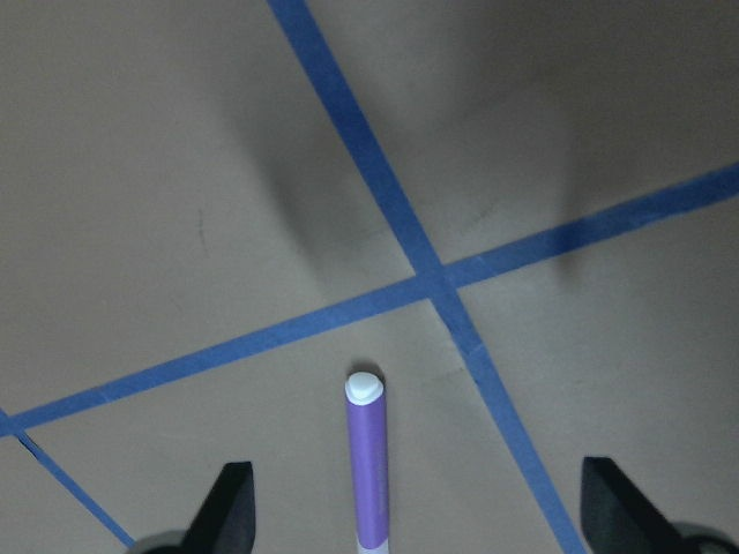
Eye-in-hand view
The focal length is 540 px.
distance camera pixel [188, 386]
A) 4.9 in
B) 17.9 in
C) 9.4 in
C)
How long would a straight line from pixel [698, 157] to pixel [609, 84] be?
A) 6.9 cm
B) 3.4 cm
B)
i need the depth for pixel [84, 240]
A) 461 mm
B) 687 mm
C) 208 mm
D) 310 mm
C)
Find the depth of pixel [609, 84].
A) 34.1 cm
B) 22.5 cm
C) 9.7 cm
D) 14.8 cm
D)
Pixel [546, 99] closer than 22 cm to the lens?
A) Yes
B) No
A)
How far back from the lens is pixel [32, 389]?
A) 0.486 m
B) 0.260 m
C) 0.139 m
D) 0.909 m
B)
